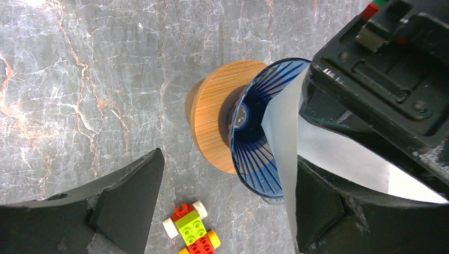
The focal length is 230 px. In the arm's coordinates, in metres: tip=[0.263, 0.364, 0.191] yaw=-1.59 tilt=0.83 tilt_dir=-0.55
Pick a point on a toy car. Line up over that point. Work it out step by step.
Toy car: pixel (184, 221)
Going straight down, the gripper lands at: (198, 140)
Gap right in the image ~ 0.020 m (as if seen from straight overhead; perspective puts the point's pixel left of the landing spot)
Gap up in the image ~ -0.142 m
Image right, in the arm's axes = (cos(yaw), sin(yaw)) = (cos(-1.59), sin(-1.59)) = (-0.019, -1.000)
Image up, in the arm's axes = (-sin(yaw), cos(yaw)) = (1.000, -0.019)
Move = gap right * image right + gap up * image up = 0.020 * (-0.019, -1.000) + (-0.142) * (1.000, -0.019) = (-0.142, -0.017) m
Target = tip + move = (0.263, 0.364) + (-0.142, -0.017) = (0.121, 0.347) m
Length of the move = sqrt((-0.142)**2 + (-0.017)**2) = 0.143 m
Lined up before moving (within 0.02 m)? 0.143 >= 0.02, so no
